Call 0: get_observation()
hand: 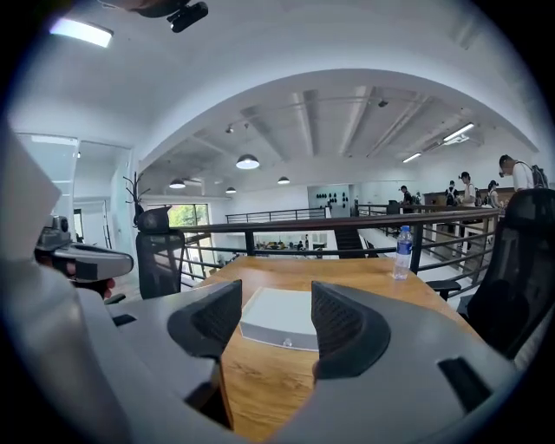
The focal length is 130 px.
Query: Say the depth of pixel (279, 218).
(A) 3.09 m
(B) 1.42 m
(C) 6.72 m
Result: C
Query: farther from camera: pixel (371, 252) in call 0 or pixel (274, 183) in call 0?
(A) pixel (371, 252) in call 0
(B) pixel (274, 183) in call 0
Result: B
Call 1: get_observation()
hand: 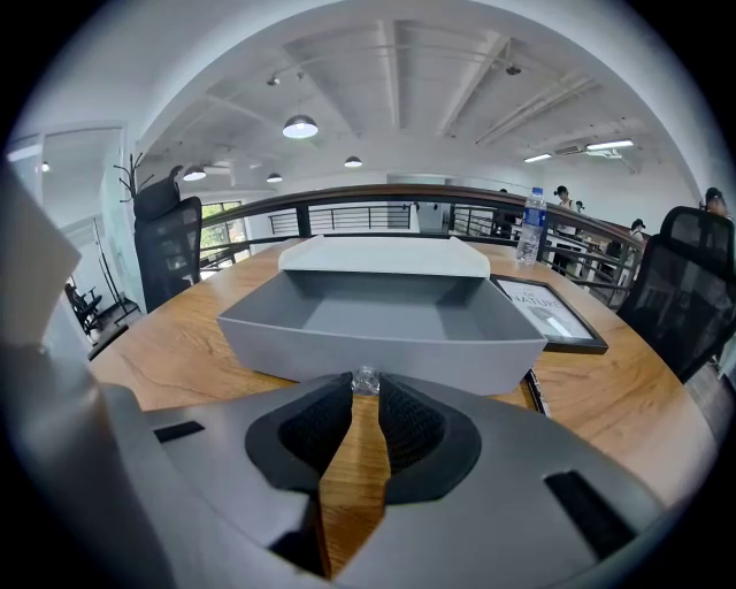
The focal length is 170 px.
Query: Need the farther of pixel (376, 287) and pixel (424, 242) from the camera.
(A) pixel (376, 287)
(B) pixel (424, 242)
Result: B
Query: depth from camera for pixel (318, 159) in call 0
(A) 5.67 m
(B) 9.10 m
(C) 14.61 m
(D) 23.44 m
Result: A
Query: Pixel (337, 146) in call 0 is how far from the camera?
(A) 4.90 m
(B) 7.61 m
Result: A
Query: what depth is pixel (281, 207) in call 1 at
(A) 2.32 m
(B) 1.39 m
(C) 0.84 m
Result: C
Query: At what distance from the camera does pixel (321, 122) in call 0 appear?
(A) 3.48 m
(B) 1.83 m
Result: A
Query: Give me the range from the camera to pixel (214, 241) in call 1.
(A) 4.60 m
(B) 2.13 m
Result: A
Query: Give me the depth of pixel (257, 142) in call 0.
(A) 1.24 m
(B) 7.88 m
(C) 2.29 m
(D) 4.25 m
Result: D
